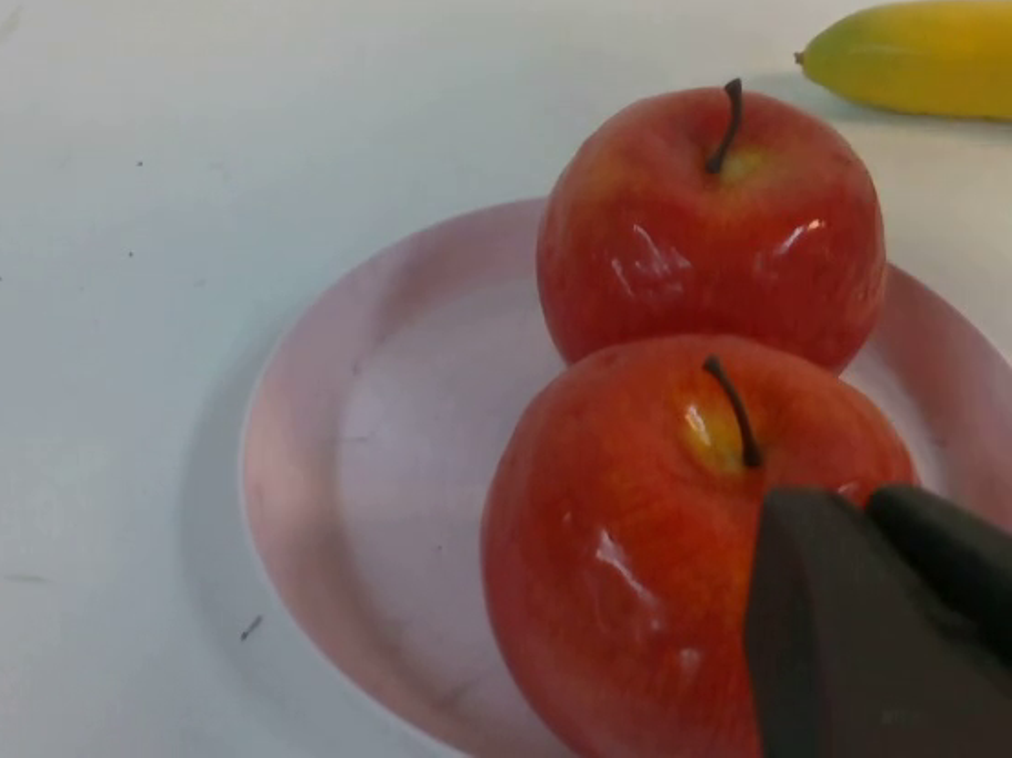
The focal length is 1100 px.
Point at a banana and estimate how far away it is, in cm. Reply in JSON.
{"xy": [916, 55], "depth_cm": 36.1}
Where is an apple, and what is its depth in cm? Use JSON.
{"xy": [713, 210], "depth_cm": 22.7}
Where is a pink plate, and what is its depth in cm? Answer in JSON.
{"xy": [393, 393], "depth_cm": 29.8}
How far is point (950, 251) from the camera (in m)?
0.324
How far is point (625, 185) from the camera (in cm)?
23.7
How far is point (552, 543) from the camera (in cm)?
18.2
